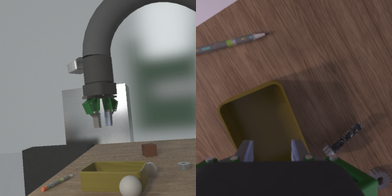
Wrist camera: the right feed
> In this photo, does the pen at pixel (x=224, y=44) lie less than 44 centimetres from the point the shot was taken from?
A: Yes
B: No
A
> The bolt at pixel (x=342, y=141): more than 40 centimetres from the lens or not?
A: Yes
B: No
B
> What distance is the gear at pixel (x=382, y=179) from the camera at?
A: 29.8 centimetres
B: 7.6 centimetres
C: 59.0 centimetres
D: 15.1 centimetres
A
